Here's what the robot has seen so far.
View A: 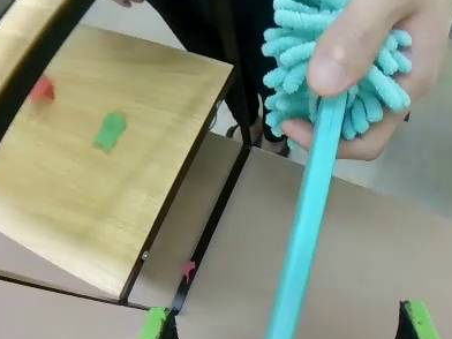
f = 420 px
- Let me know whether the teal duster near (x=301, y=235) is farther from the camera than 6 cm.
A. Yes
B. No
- A. Yes
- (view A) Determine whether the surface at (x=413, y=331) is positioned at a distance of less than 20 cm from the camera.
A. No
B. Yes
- B. Yes
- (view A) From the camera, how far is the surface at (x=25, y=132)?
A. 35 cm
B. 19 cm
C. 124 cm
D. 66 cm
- A. 35 cm
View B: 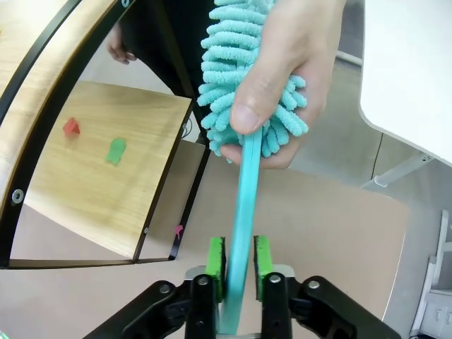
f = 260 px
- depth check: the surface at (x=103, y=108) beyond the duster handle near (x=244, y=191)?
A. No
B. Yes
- B. Yes
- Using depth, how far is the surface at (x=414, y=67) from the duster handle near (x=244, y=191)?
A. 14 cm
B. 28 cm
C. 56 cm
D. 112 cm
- C. 56 cm
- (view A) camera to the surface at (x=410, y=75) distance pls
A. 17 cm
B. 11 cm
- A. 17 cm
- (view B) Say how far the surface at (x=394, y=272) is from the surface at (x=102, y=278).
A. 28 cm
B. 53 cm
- B. 53 cm
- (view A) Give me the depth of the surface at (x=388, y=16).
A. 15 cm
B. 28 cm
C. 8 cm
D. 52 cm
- A. 15 cm
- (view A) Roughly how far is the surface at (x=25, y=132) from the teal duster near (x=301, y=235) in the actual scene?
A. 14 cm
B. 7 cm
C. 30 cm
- C. 30 cm
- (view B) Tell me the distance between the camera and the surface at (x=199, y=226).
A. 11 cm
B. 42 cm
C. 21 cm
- B. 42 cm
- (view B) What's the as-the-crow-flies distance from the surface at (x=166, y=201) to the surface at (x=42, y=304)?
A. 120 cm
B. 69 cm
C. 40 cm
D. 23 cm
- C. 40 cm
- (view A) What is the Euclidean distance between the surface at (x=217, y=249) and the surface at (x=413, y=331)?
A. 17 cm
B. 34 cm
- B. 34 cm
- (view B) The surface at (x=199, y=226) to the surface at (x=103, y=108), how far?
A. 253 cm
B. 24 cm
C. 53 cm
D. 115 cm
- B. 24 cm
